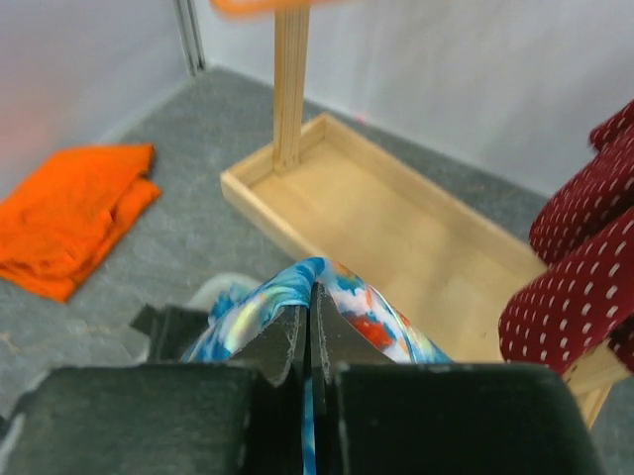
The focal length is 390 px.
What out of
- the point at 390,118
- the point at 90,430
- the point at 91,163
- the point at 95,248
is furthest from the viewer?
the point at 390,118

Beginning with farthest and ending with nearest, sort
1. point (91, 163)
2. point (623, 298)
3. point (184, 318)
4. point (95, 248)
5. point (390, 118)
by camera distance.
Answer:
point (390, 118)
point (91, 163)
point (95, 248)
point (184, 318)
point (623, 298)

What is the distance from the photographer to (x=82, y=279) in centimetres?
53.1

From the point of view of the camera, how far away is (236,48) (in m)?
0.819

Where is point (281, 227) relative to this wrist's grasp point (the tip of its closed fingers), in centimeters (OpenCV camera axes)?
(-4.5, -3.7, 39.9)

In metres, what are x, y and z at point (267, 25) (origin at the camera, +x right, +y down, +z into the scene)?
(-0.091, -0.411, 0.739)

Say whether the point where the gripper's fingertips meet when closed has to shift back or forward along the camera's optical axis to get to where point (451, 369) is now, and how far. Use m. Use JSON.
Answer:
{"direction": "back", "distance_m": 0.115}

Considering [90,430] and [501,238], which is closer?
[90,430]

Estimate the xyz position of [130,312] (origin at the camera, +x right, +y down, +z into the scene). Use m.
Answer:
(-0.248, 0.099, 0.517)

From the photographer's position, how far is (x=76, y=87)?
67.2 centimetres

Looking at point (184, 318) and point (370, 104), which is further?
point (370, 104)

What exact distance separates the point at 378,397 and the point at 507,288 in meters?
0.604

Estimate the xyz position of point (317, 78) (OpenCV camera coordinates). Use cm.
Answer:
(0.5, -32.1, 77.4)

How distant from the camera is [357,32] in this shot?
2.189 feet

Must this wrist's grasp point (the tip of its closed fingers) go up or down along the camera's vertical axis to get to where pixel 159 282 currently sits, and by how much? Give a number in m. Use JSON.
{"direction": "down", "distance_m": 0.041}

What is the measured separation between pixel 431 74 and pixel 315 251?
1.243 feet

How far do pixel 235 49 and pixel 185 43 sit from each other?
0.116m

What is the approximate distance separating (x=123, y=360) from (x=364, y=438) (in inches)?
20.80

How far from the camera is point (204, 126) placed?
739 mm

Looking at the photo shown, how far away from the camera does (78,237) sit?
1.807 ft

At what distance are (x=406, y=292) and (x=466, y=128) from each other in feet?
1.107

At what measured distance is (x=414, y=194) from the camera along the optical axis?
0.637 metres

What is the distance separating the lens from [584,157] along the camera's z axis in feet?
2.034

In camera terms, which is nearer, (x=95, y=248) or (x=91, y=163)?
(x=95, y=248)

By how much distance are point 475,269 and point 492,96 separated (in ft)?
0.944

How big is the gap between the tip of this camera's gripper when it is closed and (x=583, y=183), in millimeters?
330

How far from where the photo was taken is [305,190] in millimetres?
652
